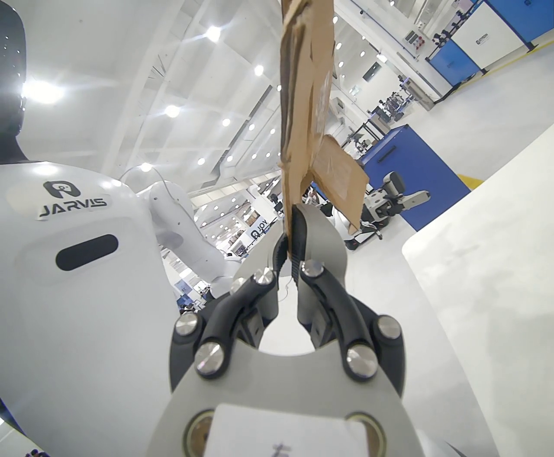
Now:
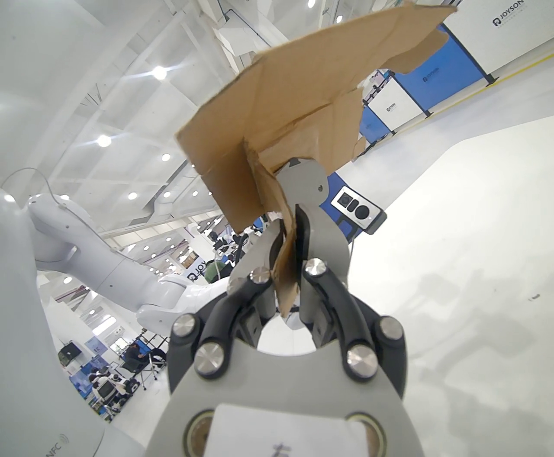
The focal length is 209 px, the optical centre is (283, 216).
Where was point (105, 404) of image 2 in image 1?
hidden
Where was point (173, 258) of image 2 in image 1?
[238, 217]
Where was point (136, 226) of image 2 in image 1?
[207, 188]
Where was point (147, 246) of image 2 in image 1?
[217, 206]
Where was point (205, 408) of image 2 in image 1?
on the gripper
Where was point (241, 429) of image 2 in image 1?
on the gripper
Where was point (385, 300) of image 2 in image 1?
[483, 289]
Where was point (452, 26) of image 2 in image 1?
out of view
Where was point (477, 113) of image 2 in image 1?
out of view
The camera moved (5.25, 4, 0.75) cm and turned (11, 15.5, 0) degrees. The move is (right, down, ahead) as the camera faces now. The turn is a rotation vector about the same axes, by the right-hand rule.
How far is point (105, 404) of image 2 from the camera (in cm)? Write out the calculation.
In image 1: hidden, so can't triangulate
Depth by eye ≈ 340.3 cm
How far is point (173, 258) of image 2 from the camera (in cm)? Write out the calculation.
In image 1: (238, 217)
Lens distortion: small
With the camera's turn undone = (238, 217) rotated by (-11, -15.5, 0) degrees = (172, 260)
Parallax in y = 260 − 258 = 2 px, too small to triangulate
Depth by eye ≈ 528.9 cm
